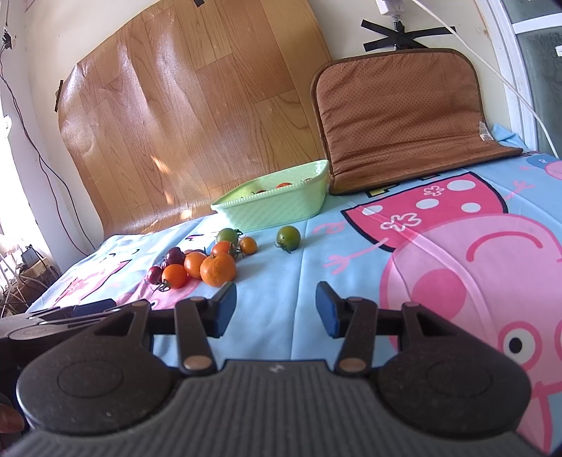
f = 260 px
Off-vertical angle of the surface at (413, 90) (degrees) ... 3
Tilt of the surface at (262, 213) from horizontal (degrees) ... 75
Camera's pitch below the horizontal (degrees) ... 22
